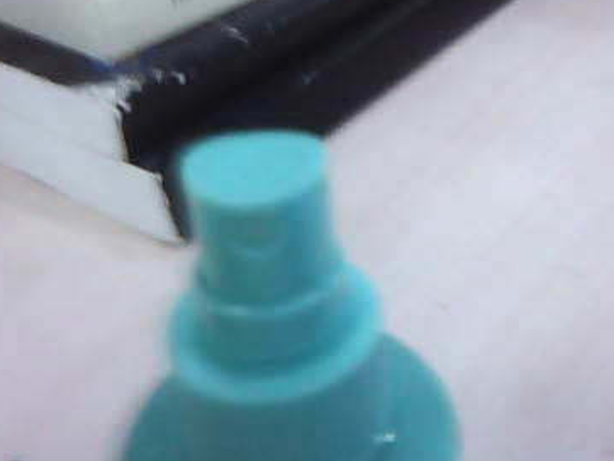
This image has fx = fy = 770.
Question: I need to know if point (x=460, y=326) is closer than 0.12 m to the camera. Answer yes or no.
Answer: No.

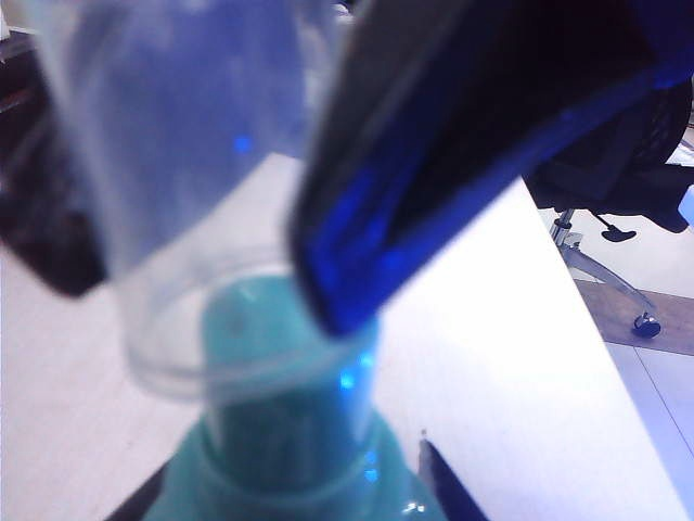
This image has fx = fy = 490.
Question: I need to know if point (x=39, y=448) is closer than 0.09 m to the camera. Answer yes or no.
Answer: No.

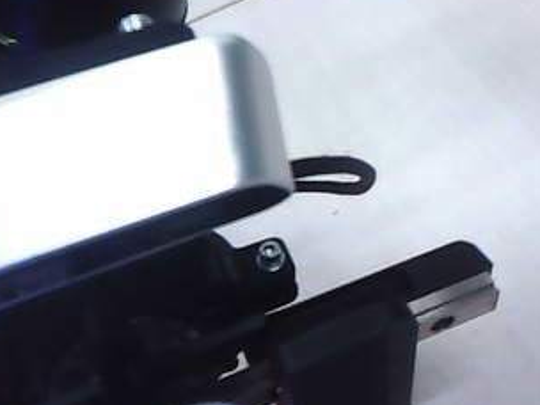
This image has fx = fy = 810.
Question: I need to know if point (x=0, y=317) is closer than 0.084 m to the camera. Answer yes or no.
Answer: No.

